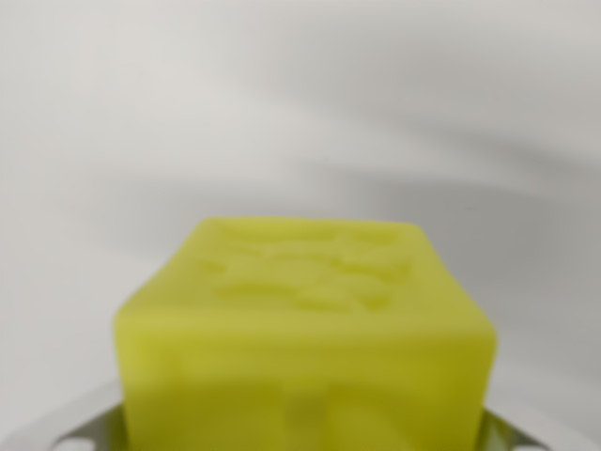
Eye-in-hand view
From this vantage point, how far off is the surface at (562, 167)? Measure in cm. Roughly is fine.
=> 21 centimeters
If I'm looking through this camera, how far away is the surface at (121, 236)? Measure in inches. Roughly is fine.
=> 9 inches
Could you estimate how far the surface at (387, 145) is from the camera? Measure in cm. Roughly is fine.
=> 21 centimeters
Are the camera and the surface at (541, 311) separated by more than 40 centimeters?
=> nope
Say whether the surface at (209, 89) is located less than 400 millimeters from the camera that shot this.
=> yep
